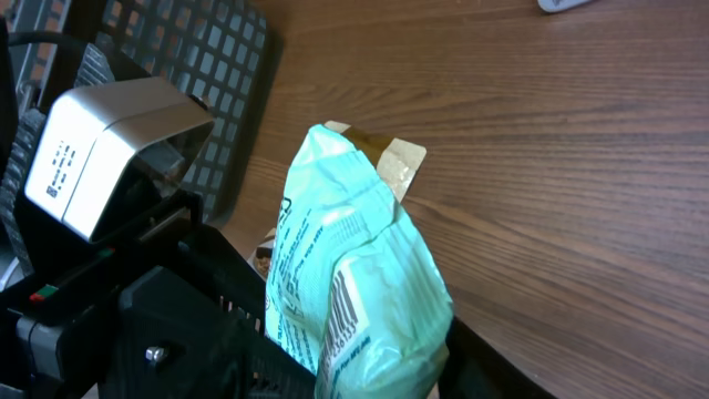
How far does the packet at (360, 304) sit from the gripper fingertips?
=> 2.8 centimeters
